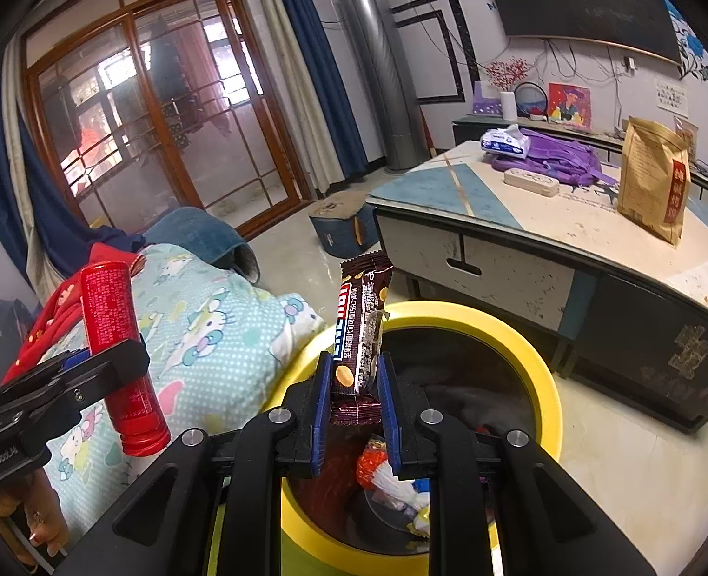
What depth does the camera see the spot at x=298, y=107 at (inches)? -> Approximately 67.1 in.
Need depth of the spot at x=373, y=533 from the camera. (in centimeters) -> Approximately 30.7 cm.
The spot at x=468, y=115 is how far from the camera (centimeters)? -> Approximately 162.0 cm.
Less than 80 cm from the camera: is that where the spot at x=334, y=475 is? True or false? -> True.
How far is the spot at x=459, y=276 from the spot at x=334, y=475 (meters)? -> Approximately 0.590 m.
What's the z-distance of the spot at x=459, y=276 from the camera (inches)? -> Approximately 29.0 in.
